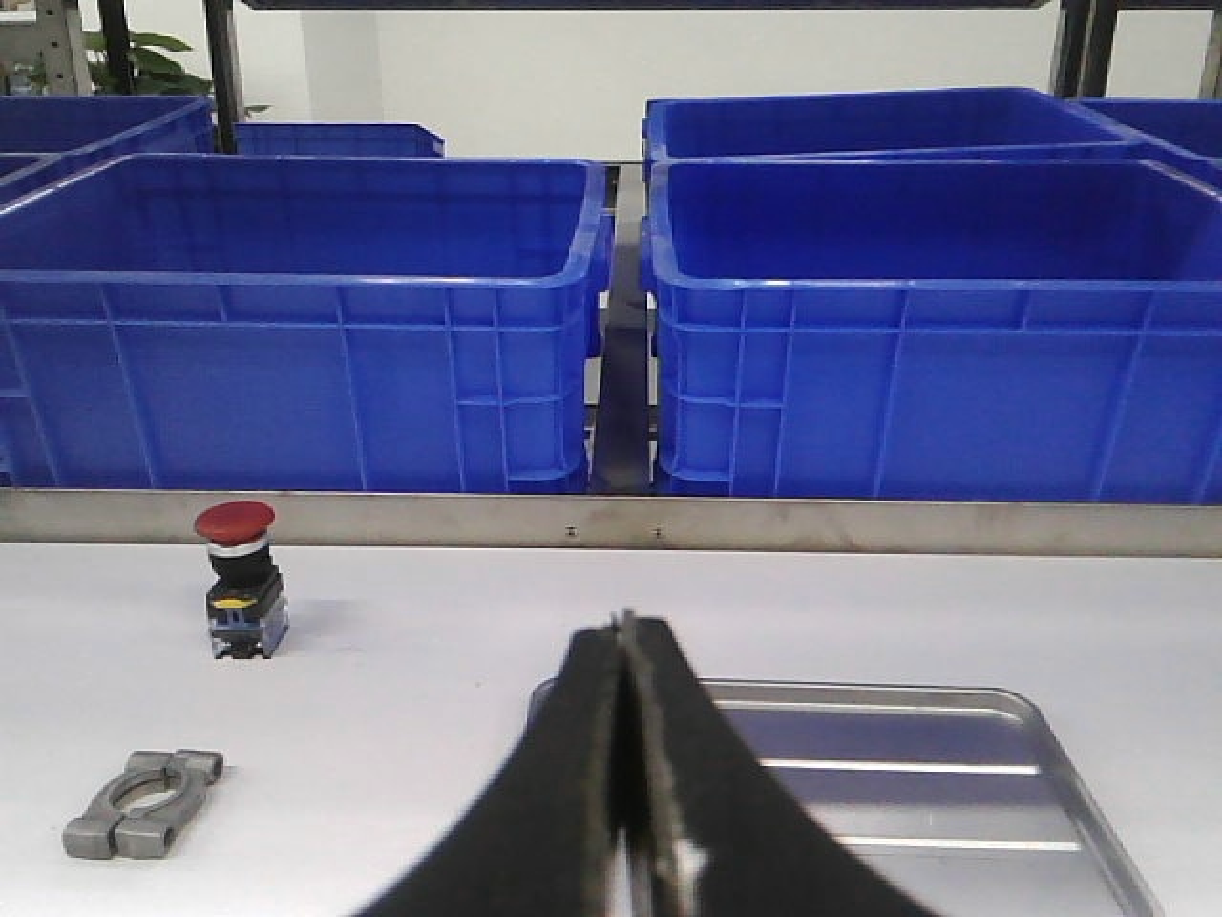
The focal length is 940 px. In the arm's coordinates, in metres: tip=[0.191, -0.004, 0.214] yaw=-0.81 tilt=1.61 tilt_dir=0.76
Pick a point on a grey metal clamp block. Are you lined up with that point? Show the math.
Grey metal clamp block: at (104, 831)
Spot straight below the gripper: below the picture
Offset right in the picture ≈ -0.201 m
Offset up in the picture ≈ 0.194 m
Picture right, in the arm's axes = (cos(yaw), sin(yaw)) = (cos(-0.81), sin(-0.81)) = (0.689, -0.724)
Picture up, in the arm's axes = (-sin(yaw), cos(yaw)) = (0.724, 0.689)
Move = offset right × picture right + offset up × picture up = -0.201 × (0.689, -0.724) + 0.194 × (0.724, 0.689) = (0.002, 0.279) m
Target = tip + move = (0.191, -0.004) + (0.002, 0.279) = (0.193, 0.275) m
Distance to move = √(0.002² + 0.279²) = 0.279 m
Lined up (within 0.02 m)? 0.279 ≥ 0.02, so no
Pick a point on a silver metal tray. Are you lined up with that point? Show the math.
Silver metal tray: at (948, 788)
Spot straight below the gripper: below the picture
Offset right in the picture ≈ 0.132 m
Offset up in the picture ≈ 0.232 m
Picture right, in the arm's axes = (cos(yaw), sin(yaw)) = (cos(-0.81), sin(-0.81)) = (0.689, -0.724)
Picture up, in the arm's axes = (-sin(yaw), cos(yaw)) = (0.724, 0.689)
Move = offset right × picture right + offset up × picture up = 0.132 × (0.689, -0.724) + 0.232 × (0.724, 0.689) = (0.259, 0.064) m
Target = tip + move = (0.191, -0.004) + (0.259, 0.064) = (0.450, 0.060) m
Distance to move = √(0.259² + 0.064²) = 0.267 m
Lined up (within 0.02 m)? 0.267 ≥ 0.02, so no
